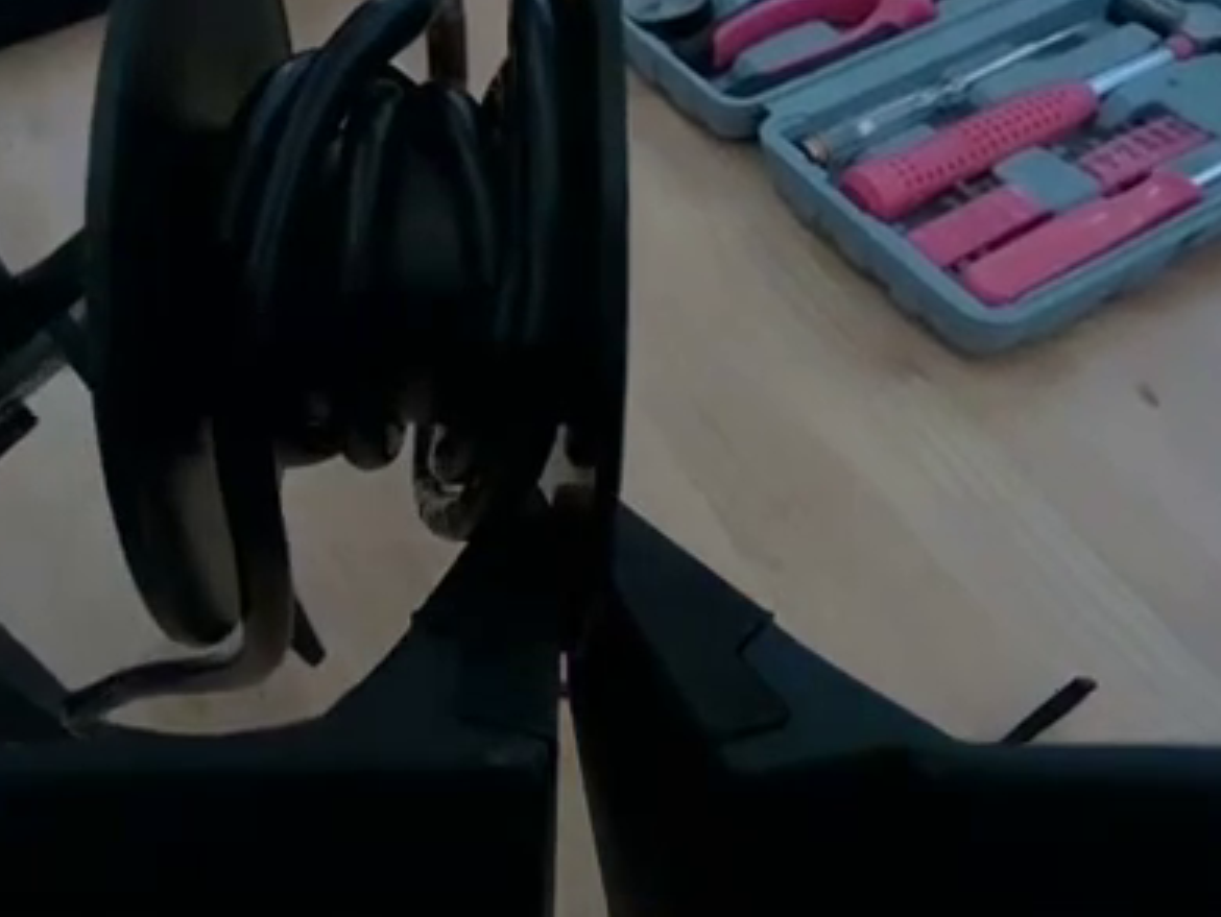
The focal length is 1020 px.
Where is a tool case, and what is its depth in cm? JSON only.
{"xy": [1184, 114], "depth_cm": 36.5}
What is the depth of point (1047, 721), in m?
0.257
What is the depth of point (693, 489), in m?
0.314
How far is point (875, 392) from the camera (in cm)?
32.8
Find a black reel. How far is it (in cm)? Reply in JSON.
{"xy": [355, 223], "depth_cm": 10.6}
